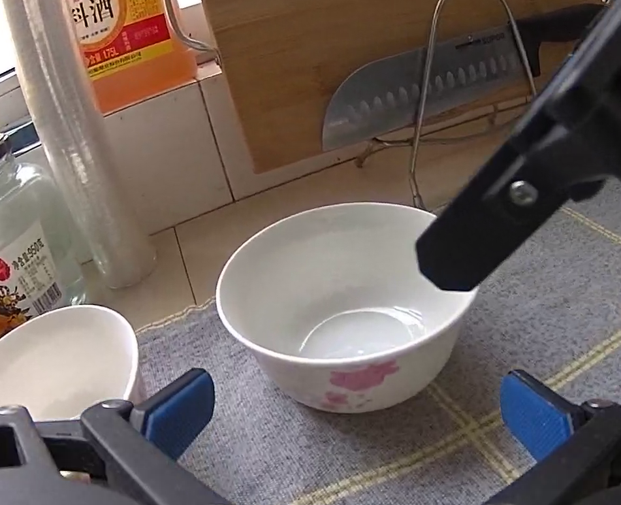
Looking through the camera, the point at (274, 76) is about 29.6 cm away.
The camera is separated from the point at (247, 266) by 21.9 cm.
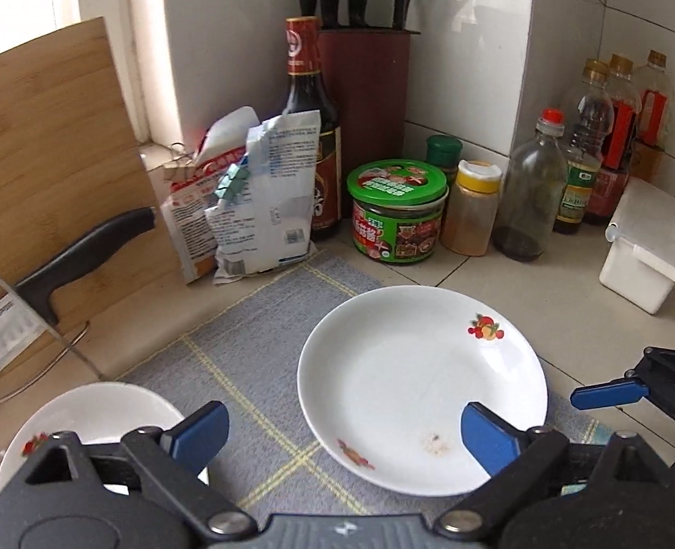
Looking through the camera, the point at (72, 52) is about 23.8 cm away.
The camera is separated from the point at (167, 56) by 33.6 cm.
